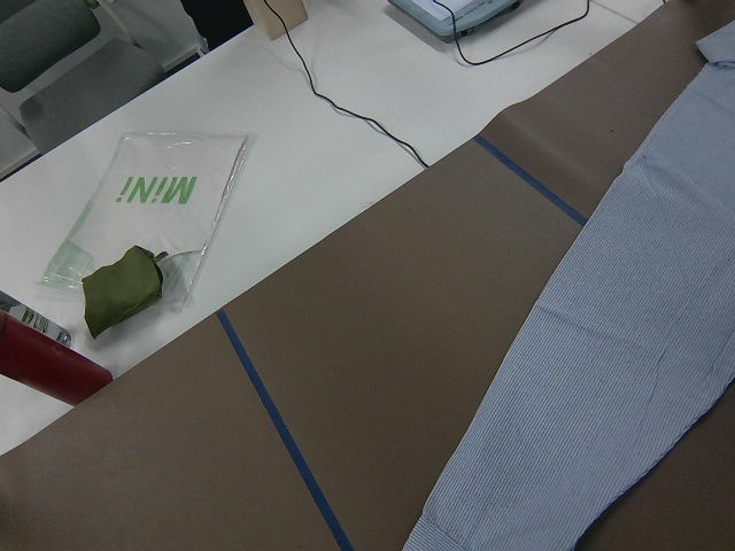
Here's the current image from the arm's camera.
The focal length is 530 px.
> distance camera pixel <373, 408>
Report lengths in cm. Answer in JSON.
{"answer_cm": 54.8}
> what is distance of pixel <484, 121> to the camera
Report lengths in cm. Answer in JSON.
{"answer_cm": 85.6}
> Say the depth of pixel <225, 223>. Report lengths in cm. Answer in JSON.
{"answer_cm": 87.7}
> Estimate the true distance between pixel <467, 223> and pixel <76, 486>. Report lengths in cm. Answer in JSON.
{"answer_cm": 53.0}
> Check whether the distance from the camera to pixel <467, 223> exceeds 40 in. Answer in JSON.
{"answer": false}
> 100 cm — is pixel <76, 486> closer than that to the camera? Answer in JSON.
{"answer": true}
